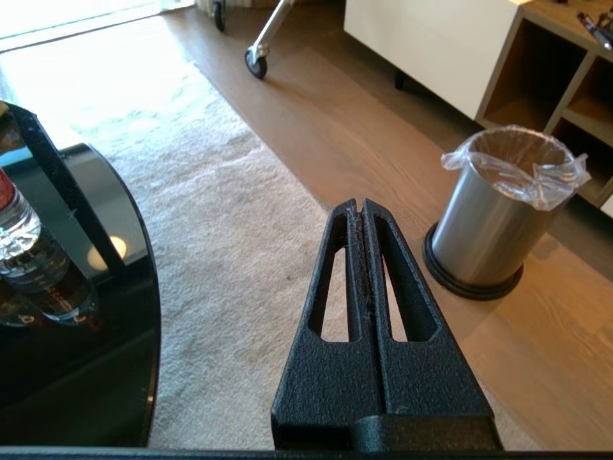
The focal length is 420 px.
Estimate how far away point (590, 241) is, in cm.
101.8
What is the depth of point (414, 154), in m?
1.20
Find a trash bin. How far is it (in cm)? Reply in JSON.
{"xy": [486, 216], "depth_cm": 75.0}
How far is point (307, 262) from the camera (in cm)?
95.2
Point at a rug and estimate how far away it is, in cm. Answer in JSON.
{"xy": [234, 214], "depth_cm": 103.1}
